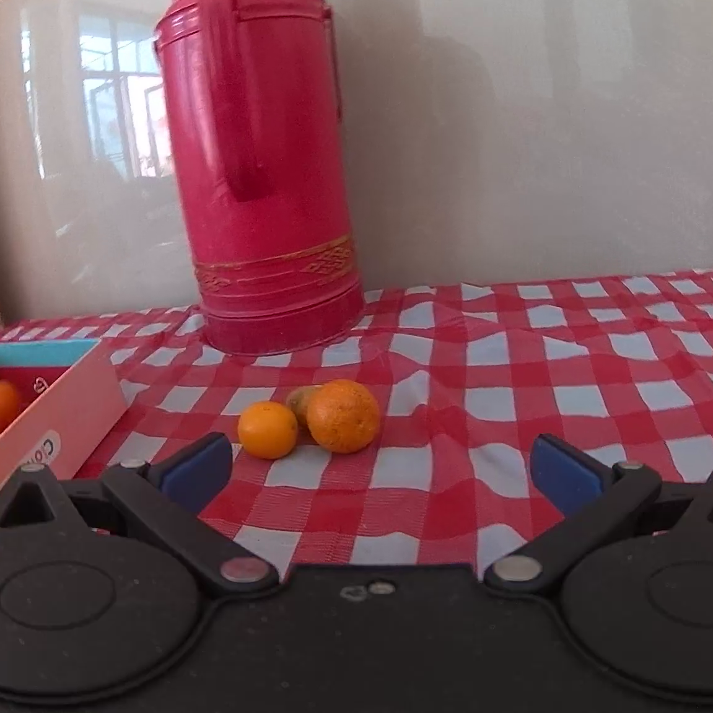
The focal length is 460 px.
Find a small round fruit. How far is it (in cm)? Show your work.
Position in the image: (268, 426)
Edge pixels: (267, 401), (267, 458)
Size in pixels = 458 − 401 = 57 px
Real size ≈ 3.1 cm
Distance = focal length × real size ÷ size in pixels = 460 × 3.1 ÷ 57 = 25.0 cm
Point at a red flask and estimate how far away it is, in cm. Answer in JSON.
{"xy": [244, 37], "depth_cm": 26.6}
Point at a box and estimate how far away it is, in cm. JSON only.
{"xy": [61, 432], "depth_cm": 22.7}
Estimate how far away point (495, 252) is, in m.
0.474
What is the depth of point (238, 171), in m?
0.293
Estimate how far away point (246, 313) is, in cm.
35.8
